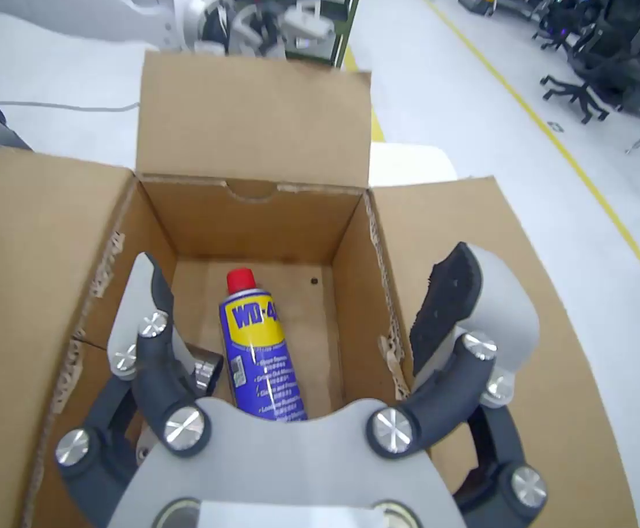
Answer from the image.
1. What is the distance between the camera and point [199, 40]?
26.8 cm
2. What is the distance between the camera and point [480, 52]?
252.0 cm
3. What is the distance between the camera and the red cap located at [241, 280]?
31.5 cm
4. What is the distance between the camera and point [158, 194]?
25.5 cm
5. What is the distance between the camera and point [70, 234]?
19.3 cm
